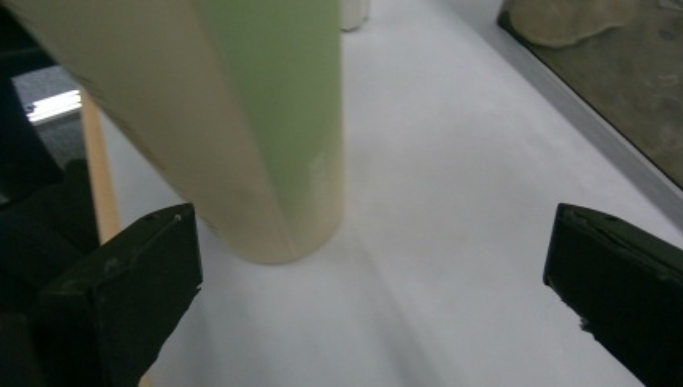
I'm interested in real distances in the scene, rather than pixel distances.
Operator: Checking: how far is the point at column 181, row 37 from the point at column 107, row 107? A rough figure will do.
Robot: ~36 mm
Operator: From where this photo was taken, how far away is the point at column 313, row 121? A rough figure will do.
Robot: ~112 mm
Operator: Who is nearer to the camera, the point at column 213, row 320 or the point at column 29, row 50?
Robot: The point at column 213, row 320
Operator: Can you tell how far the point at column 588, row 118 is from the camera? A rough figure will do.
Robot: ~232 mm
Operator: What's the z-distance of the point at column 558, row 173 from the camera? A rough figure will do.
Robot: ~213 mm
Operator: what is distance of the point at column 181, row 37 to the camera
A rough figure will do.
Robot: ~70 mm
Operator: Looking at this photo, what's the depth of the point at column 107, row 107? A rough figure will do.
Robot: ~91 mm
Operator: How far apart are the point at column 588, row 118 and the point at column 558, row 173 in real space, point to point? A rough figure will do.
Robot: ~54 mm
